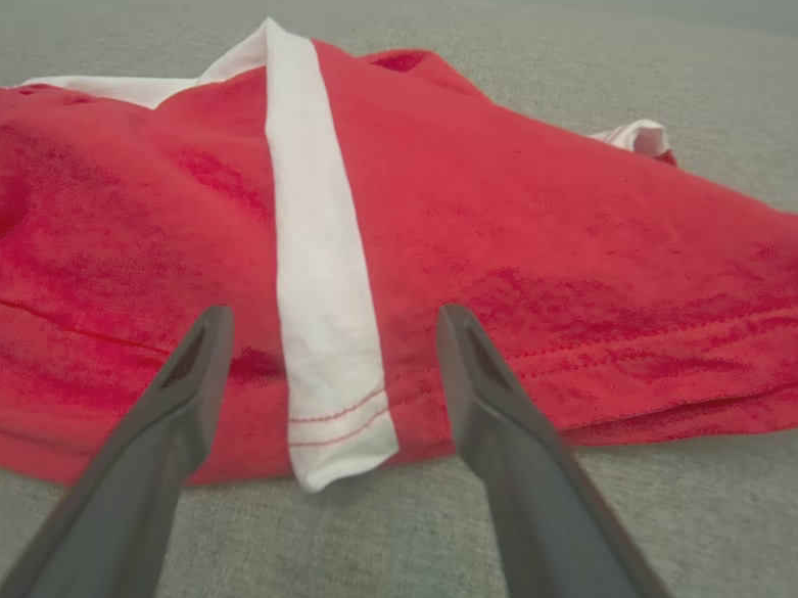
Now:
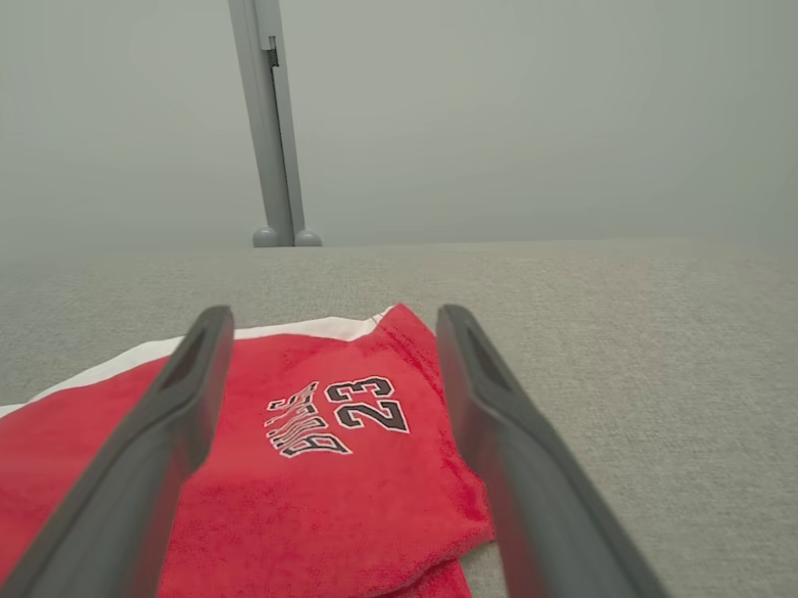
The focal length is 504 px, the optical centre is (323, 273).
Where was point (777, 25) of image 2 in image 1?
out of view
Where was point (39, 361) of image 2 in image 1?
[199, 58]
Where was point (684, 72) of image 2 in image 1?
out of view
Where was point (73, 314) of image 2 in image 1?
[228, 20]
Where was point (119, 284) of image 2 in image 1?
out of view
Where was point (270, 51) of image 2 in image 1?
out of view
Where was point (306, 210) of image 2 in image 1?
out of view
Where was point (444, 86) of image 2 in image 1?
out of view
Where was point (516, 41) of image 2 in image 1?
out of view
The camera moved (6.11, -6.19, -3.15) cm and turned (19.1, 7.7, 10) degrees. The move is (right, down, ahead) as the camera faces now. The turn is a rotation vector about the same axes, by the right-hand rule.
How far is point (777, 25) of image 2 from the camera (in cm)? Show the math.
In image 1: out of view, so can't triangulate
Estimated depth: about 52.5 cm
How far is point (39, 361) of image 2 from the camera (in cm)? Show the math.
In image 1: (199, 58)
Lens distortion: small
With the camera's turn undone = (199, 58) rotated by (-19.1, -7.7, -10) degrees = (116, 261)
Parallax in y = 261 - 361 = -100 px
Pixels from centre = 261 - 273 = -12 px
Depth = (focal length * move down - pixels from centre * move ahead) / parallax = (504 * (-6.19) - (-12) * (-3.15)) / (-100) = (-3119.76 - 37.8) / (-100) = -3157.56 / (-100) = 31.6 cm
